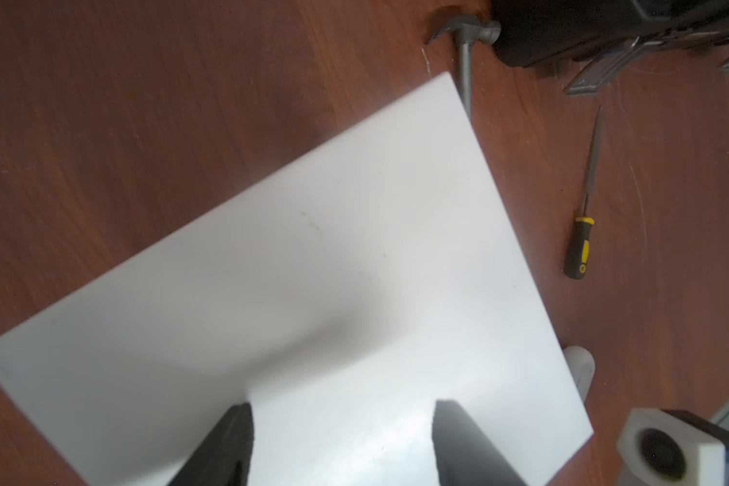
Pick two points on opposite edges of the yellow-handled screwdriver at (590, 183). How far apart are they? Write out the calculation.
Real span ≈ 16.9 cm
Edge pixels: (573, 278), (603, 116)
Apparent span = √((603 - 573)² + (278 - 116)²) = 165 px
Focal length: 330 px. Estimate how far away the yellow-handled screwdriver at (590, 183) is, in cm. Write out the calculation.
Depth = focal length · real span / apparent span = 330 · 16.9 / 165 = 33.8 cm
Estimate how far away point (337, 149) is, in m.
0.103
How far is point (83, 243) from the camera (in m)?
0.201
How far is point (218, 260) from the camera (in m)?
0.093
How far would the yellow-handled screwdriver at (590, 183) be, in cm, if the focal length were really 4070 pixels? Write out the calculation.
Depth = focal length · real span / apparent span = 4070 · 16.9 / 165 = 416.9 cm
